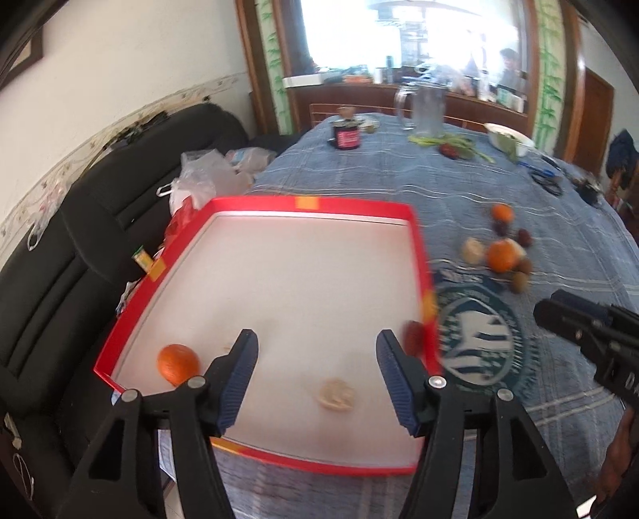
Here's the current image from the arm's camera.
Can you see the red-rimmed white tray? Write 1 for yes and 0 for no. 1
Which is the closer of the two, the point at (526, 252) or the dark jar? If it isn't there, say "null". point at (526, 252)
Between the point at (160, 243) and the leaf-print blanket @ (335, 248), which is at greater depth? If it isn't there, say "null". null
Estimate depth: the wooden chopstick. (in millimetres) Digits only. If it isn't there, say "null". null
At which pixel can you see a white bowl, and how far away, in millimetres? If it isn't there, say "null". (493, 133), 432 millimeters
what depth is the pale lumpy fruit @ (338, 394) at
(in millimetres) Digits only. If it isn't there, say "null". 141
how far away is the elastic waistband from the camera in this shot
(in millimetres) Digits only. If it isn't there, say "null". null
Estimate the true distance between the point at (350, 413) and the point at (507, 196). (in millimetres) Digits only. 403
